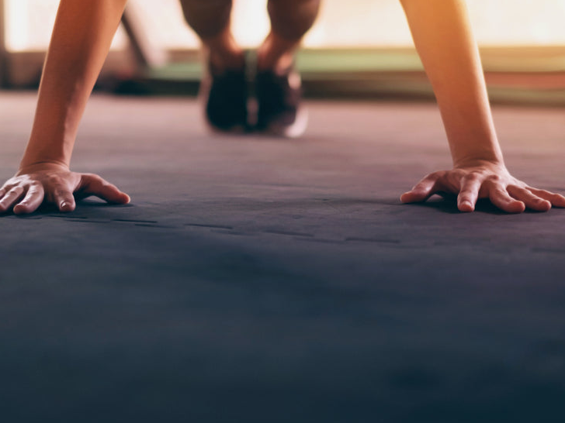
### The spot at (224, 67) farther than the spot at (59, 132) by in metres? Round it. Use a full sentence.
From the camera, the spot at (224, 67) is more distant than the spot at (59, 132) by 0.8 m.

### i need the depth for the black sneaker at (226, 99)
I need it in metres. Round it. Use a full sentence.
The black sneaker at (226, 99) is at a depth of 1.9 m.

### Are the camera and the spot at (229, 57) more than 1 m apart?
Yes.

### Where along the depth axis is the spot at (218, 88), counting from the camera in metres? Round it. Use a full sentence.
As far as I can tell, the spot at (218, 88) is 1.9 m from the camera.

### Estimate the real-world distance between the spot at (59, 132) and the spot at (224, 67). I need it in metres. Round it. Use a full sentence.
The segment joining the spot at (59, 132) and the spot at (224, 67) has a length of 0.8 m.

